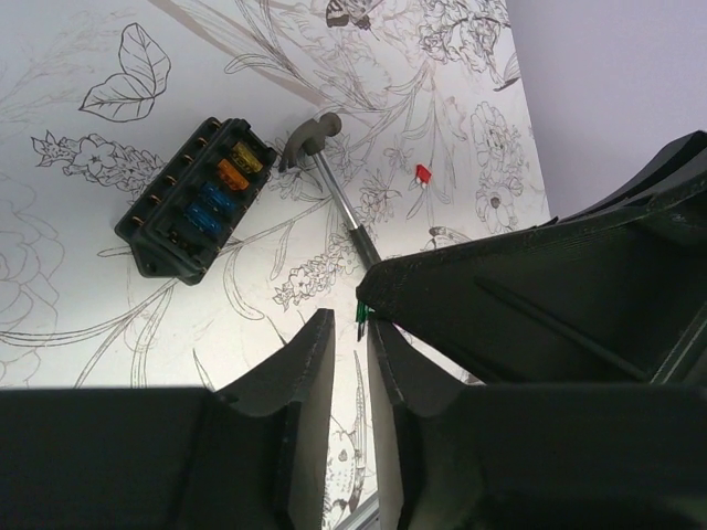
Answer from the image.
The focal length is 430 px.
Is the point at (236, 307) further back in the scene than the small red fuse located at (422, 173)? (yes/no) no
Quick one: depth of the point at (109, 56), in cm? About 24 centimeters from the camera.
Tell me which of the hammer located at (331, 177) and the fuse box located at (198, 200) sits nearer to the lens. The closer one is the fuse box.
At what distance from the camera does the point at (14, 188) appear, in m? It's 0.20 meters away.
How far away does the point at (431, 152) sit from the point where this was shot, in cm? Roughly 44 centimeters from the viewpoint.
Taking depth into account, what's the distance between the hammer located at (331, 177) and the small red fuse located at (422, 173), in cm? About 13 centimeters.
